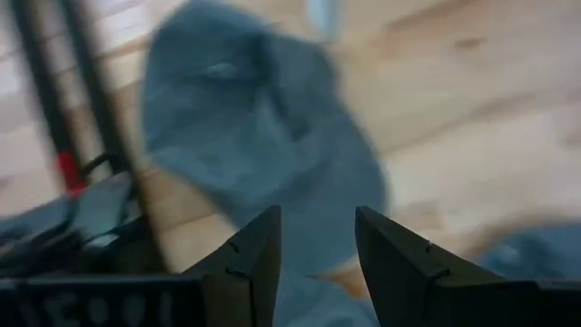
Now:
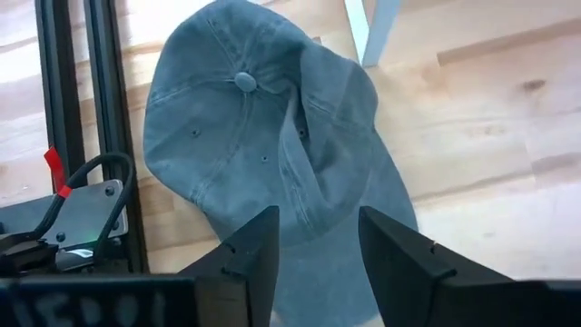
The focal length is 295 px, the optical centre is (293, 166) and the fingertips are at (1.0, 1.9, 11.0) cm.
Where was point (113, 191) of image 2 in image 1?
[121, 184]
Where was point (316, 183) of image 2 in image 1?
[296, 151]
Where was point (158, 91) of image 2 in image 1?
[149, 89]
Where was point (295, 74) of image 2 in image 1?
[265, 61]
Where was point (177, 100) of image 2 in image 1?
[163, 97]
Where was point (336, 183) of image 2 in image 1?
[313, 149]
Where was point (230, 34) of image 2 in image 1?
[200, 33]
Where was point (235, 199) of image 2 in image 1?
[230, 175]
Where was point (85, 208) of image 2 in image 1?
[98, 202]
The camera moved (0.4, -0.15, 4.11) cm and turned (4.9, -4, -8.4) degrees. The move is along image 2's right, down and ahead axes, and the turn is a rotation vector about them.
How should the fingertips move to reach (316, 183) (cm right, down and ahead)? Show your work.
In image 1: (296, 151)
Lens distortion: small
Without the rotation = (296, 151) rotated by (-4.9, 4, 8.4) degrees = (317, 178)
Shift in y = 178 - 183 = -5 px, too small to triangulate
Depth: about 22.2 cm
Right of the camera = (x - centre x) * depth / focal length = (316 - 293) * 22.2 / 295 = 1.7 cm
Down from the camera = (y - centre y) * depth / focal length = (183 - 166) * 22.2 / 295 = 1.3 cm
From the fingertips = (right, down, depth) - fingertips = (1.7, 1.3, 22.2) - (1.0, 1.9, 11.0) = (0.7, -0.6, 11.2) cm
Between the fingers? no
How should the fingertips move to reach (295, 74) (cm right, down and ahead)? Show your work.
In image 1: (265, 61)
Lens distortion: small, but the shift is too small to rely on once the turn is undone
Depth: about 21.9 cm
Right of the camera = (x - centre x) * depth / focal length = (295 - 293) * 21.9 / 295 = 0.1 cm
Down from the camera = (y - centre y) * depth / focal length = (74 - 166) * 21.9 / 295 = -6.8 cm
From the fingertips = (right, down, depth) - fingertips = (0.1, -6.8, 21.9) - (1.0, 1.9, 11.0) = (-0.9, -8.7, 10.9) cm
Between the fingers? no
